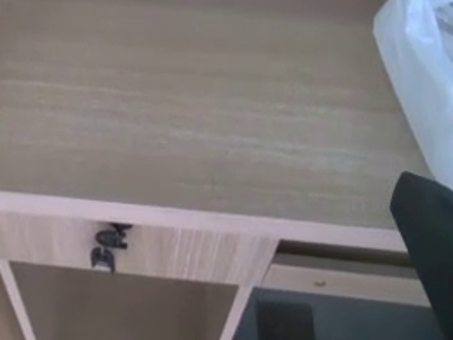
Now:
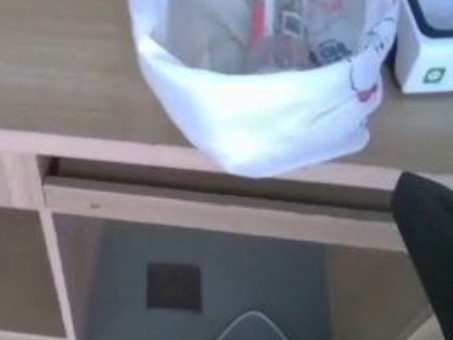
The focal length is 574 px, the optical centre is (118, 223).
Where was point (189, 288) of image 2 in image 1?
[302, 329]
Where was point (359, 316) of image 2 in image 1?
out of view
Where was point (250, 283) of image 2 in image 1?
[365, 323]
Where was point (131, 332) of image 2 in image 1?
out of view
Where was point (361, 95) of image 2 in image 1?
out of view
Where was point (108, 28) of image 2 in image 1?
[340, 92]
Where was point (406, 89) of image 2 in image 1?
out of view
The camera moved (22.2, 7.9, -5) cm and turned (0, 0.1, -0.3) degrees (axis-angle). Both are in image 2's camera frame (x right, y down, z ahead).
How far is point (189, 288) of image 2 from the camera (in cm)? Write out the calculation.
Same point in image 1: (302, 329)
Lens distortion: small
With the camera's turn undone = (302, 329) rotated by (0, -0.1, 0.3) degrees = (300, 330)
Disparity in x = 300 - 189 = 111 px
Pixels from centre = 300 - 118 = 182 px
Depth = (focal length * move right - pixels from centre * move ahead) / disparity = (574 * 22.2 - 182 * (-5)) / 111 = (12742.8 - (-910)) / 111 = 13652.8 / 111 = 123.0 cm
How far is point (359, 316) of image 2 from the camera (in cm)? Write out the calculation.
Same point in image 1: out of view, so can't triangulate
Depth: about 99.5 cm
